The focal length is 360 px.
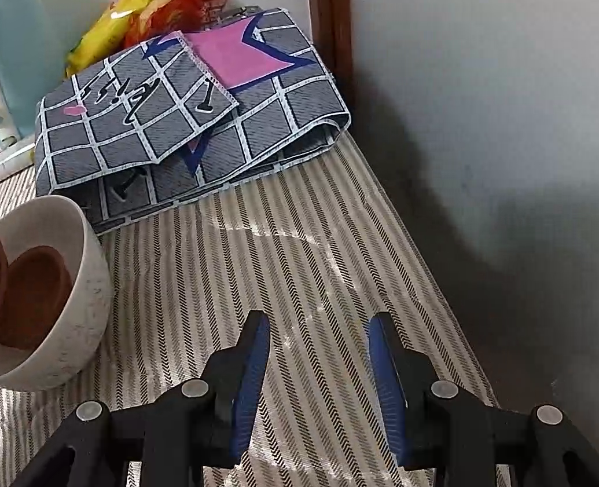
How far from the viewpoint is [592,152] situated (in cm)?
16.3

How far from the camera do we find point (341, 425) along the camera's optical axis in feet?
0.509

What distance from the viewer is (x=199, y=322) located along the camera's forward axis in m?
0.194

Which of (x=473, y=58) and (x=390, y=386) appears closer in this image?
(x=390, y=386)

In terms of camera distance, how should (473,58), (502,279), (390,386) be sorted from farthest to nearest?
1. (502,279)
2. (473,58)
3. (390,386)

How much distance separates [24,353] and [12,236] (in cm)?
7.9

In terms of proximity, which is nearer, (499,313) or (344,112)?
(344,112)

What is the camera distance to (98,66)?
0.270m

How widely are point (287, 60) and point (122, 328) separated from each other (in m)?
0.232

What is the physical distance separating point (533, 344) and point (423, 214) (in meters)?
0.227

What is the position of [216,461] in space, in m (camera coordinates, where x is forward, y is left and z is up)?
(0.065, 0.018, -0.046)

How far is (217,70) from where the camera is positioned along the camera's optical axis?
26.4 cm

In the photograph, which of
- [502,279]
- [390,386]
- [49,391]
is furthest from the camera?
[502,279]

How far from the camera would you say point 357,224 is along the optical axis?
22.4 cm

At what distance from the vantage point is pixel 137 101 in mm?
266

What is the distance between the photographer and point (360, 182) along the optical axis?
24.6 cm

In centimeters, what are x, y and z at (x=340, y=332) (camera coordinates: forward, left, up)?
(18.4, -2.1, -4.7)

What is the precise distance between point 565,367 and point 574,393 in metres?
0.028

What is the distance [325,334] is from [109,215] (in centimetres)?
17.7

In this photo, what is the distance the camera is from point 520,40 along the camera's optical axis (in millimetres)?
186

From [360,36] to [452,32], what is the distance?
0.217 meters

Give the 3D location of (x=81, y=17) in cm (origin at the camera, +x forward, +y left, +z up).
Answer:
(36.2, 31.8, 31.7)
